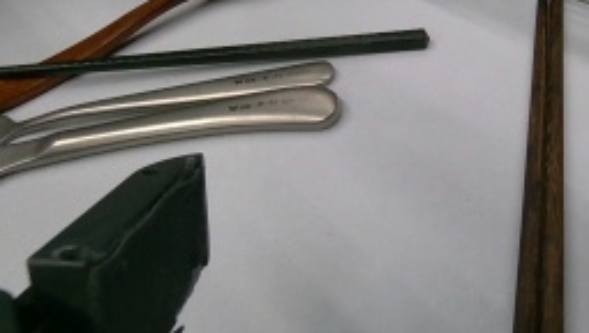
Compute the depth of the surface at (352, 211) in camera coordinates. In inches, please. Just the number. 6.1
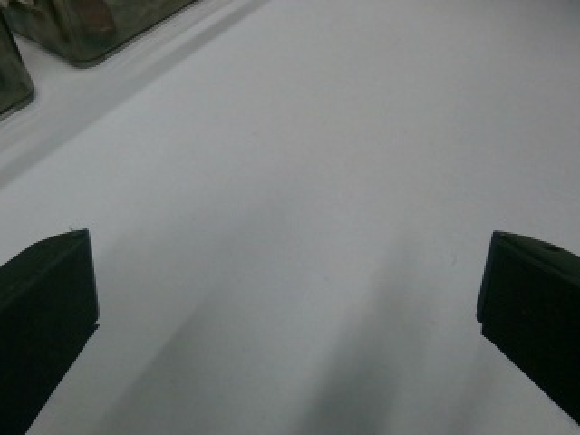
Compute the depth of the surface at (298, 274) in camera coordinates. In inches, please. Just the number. 5.3
